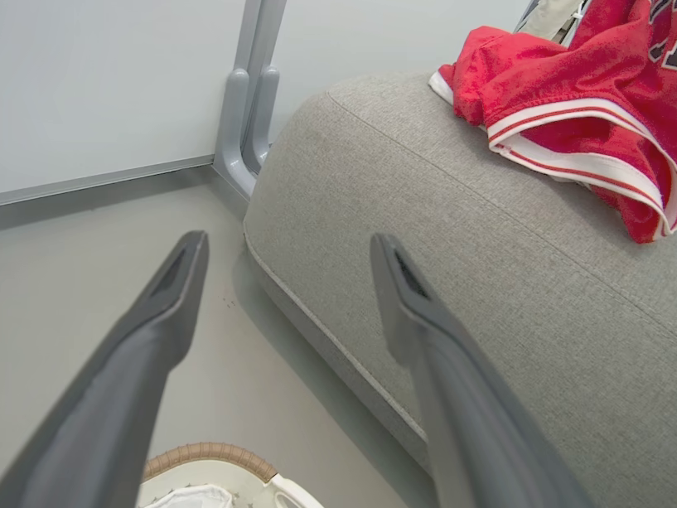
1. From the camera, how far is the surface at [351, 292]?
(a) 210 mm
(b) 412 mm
(b)
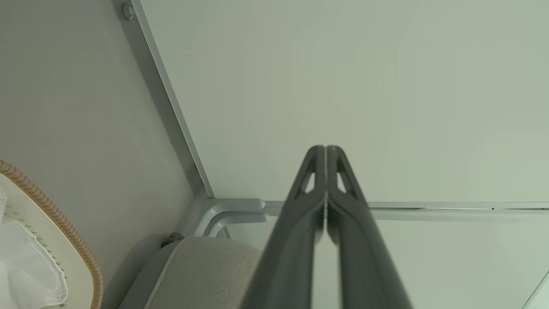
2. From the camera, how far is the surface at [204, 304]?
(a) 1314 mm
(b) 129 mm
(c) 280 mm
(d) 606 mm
(d)
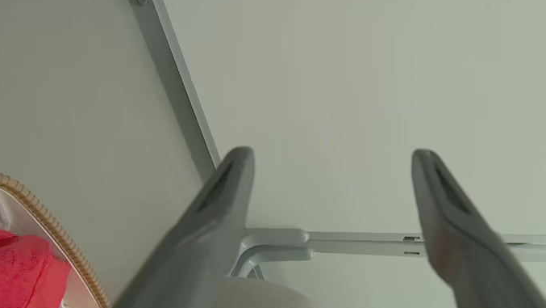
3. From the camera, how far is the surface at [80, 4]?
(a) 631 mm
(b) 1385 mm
(a)
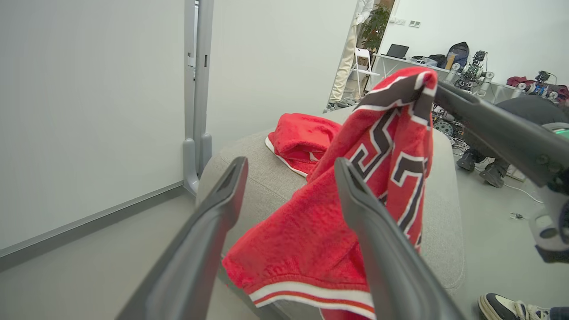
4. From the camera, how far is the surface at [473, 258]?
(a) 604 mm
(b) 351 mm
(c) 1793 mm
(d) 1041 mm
(d)
